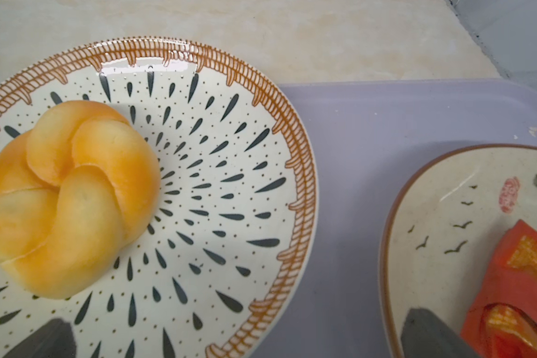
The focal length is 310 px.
**If you cut the picture in two and binned the half with the knotted bun, which half, right or left, did you bin?**
Left.

**If this photo were flipped top to bottom, which half would the knotted bun appear in, right or left?**
Left.

